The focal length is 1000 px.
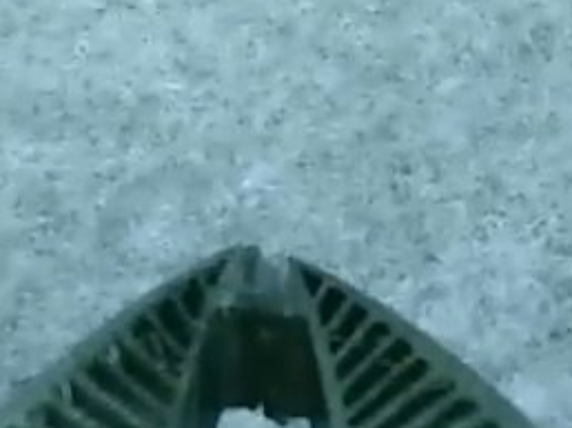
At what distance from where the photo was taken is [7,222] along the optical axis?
6.94 inches

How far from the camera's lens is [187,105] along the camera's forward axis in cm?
18.1

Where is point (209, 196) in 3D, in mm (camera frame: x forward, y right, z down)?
(176, -13, -3)

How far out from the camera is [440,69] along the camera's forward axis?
18.1 centimetres

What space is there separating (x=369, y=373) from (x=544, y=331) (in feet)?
0.222

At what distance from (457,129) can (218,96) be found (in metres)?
0.044

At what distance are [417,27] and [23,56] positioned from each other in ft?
0.241

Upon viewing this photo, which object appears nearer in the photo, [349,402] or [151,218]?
[349,402]

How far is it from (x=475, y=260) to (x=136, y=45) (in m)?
0.073

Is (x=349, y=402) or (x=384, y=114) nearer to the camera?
(x=349, y=402)

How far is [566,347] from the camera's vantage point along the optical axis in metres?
0.165

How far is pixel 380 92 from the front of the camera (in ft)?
0.591

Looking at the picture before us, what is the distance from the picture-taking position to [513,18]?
0.601 ft

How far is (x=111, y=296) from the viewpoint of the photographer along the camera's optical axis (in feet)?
0.562

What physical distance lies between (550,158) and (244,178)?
0.054 m

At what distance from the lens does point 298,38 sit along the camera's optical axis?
185 millimetres

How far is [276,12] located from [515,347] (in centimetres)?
7.5

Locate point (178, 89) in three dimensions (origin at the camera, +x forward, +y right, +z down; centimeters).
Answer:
(18.2, -2.0, -2.3)

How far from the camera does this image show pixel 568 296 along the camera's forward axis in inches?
6.58

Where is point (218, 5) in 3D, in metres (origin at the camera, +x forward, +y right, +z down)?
(0.188, -0.013, -0.039)

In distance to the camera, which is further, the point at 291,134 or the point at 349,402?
the point at 291,134
